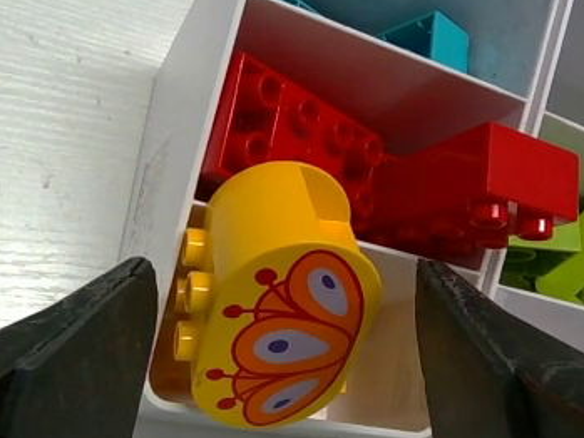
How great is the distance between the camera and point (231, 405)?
0.16 m

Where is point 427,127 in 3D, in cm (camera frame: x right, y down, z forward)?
(4.4, -3.0, 21.2)

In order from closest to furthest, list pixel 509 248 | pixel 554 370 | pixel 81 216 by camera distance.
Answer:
pixel 554 370
pixel 509 248
pixel 81 216

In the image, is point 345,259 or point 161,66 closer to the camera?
point 345,259

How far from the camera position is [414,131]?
0.21 m

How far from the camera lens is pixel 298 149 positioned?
0.18m

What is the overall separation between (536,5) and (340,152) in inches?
3.14

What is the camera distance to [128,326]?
0.422 ft

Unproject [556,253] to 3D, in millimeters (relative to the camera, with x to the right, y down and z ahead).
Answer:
(87, 11, 214)

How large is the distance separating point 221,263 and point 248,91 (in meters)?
0.04

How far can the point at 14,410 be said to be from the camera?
8.0cm

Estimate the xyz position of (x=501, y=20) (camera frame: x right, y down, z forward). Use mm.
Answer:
(70, -67, 217)

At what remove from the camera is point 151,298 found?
0.15 meters

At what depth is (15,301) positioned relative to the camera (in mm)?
225

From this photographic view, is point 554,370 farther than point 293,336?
No

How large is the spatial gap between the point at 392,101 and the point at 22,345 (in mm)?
137

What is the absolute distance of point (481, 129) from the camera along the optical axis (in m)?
0.16

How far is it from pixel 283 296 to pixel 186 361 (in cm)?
3.5

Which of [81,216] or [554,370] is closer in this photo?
[554,370]

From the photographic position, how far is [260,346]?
153 millimetres

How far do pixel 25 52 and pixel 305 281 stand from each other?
170mm

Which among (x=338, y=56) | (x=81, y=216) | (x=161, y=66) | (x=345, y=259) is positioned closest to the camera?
(x=345, y=259)

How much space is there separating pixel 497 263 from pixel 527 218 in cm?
3.1
